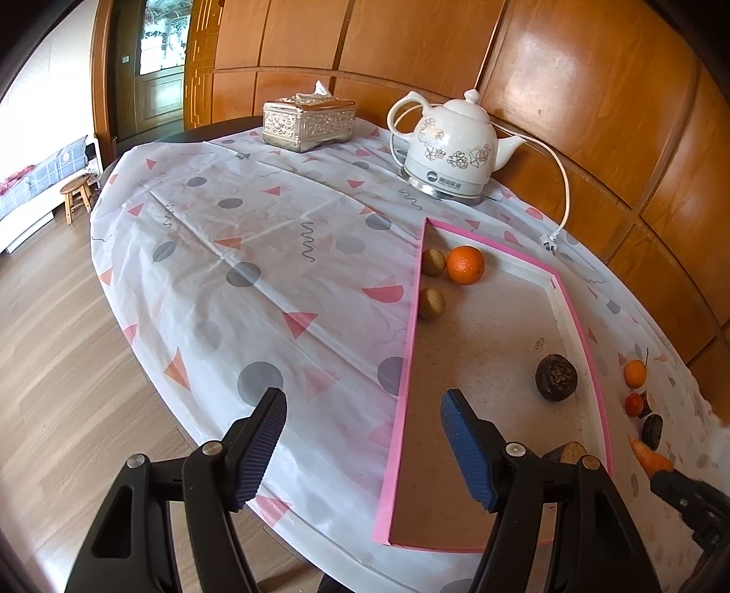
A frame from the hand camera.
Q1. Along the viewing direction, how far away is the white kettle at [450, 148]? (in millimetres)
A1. Estimated at 348 millimetres.

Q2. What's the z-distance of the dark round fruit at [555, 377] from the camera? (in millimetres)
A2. 184 millimetres.

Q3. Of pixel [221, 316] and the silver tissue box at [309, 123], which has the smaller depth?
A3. Pixel [221, 316], by the look of it.

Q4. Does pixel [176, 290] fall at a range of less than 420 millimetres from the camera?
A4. Yes.

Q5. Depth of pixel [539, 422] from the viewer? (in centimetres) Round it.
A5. That's 18 centimetres.

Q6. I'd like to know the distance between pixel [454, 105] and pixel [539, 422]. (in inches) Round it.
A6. That's roughly 17 inches.

